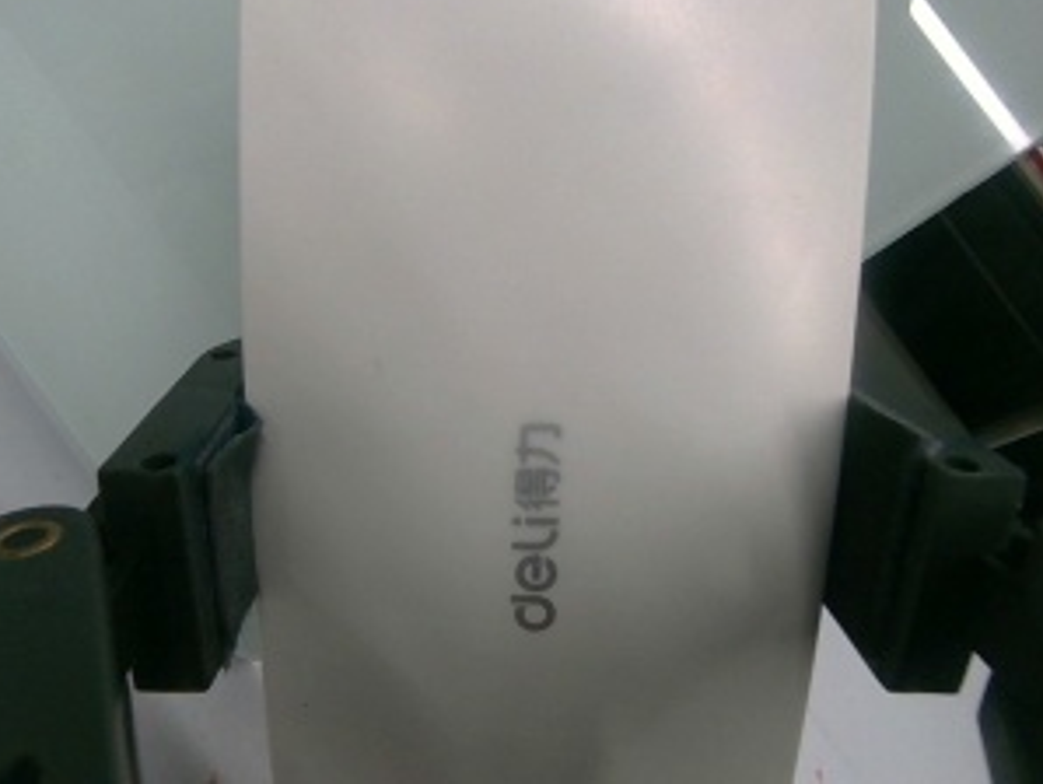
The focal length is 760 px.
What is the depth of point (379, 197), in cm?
7.8
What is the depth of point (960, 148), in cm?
9.9
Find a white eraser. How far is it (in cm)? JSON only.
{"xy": [554, 295], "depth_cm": 7.8}
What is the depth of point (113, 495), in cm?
6.9
